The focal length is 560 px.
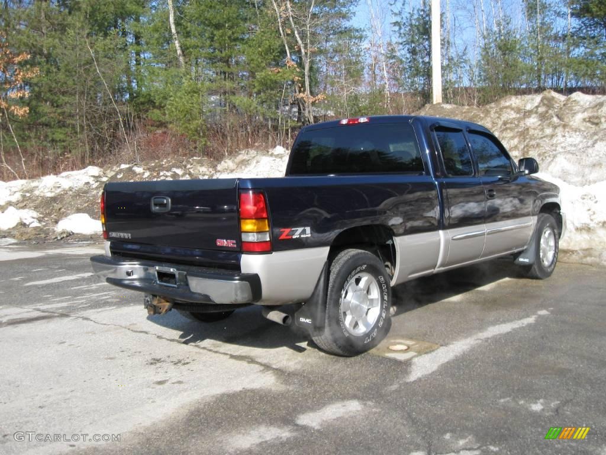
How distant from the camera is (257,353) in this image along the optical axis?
4734 millimetres

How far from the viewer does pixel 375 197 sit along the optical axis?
180 inches

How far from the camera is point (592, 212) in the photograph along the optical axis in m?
8.66

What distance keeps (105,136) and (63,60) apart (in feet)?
11.6

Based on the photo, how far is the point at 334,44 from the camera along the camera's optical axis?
21719 millimetres

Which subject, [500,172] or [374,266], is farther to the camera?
[500,172]

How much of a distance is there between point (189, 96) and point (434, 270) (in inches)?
647

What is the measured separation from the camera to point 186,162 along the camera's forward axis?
19078 mm

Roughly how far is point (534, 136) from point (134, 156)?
14.6 metres

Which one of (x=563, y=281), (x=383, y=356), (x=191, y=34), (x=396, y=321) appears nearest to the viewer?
(x=383, y=356)

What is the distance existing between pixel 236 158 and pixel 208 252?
14.6m

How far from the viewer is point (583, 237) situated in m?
8.62

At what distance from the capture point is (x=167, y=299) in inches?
177

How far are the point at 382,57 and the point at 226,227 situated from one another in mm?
18816

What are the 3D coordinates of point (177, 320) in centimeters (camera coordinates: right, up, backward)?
(-133, -98, -591)

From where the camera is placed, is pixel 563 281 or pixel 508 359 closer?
pixel 508 359

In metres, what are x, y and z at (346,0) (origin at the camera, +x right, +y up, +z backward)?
(1.70, 8.89, -21.91)

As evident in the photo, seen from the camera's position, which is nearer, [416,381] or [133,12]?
[416,381]

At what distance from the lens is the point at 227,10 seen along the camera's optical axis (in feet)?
73.5

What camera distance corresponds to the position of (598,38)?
1614 cm

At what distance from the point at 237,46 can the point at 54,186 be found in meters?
9.43

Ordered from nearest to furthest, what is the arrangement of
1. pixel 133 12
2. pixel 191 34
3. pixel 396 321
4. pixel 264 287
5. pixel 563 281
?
pixel 264 287
pixel 396 321
pixel 563 281
pixel 191 34
pixel 133 12

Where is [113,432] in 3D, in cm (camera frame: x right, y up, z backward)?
(-113, -123, -335)
